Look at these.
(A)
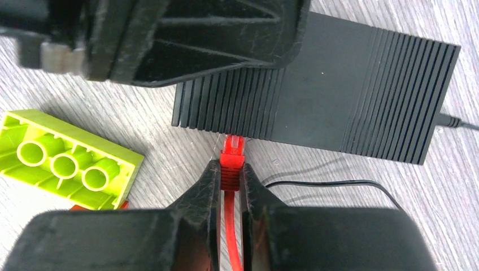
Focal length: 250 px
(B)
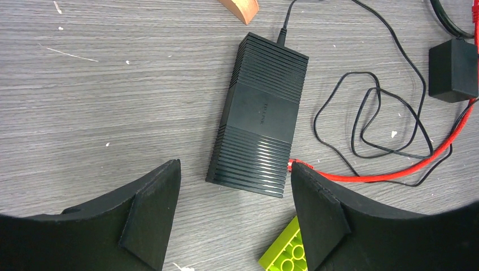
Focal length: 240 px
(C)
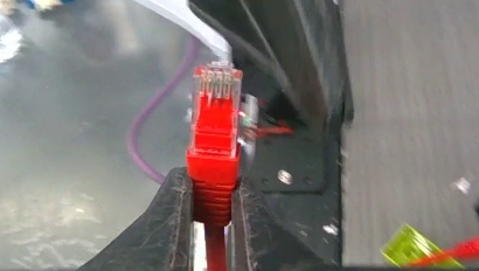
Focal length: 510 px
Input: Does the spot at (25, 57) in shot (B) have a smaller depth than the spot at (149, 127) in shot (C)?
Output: yes
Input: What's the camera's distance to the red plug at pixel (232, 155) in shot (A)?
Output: 13.1 cm
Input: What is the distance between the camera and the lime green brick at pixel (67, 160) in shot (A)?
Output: 12.8 cm
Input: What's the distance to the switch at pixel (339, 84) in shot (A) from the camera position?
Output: 12.3 cm
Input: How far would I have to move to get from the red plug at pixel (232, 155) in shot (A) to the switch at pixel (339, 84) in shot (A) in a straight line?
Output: 6.6 cm
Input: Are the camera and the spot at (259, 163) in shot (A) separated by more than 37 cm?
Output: no
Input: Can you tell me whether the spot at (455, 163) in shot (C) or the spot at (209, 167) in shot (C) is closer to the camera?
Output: the spot at (209, 167) in shot (C)
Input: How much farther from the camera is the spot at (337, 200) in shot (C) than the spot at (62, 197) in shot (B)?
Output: 27.2 cm
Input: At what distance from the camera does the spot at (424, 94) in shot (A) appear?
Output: 12.5 cm
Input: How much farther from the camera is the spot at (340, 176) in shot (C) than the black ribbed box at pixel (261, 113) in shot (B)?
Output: 25.3 cm
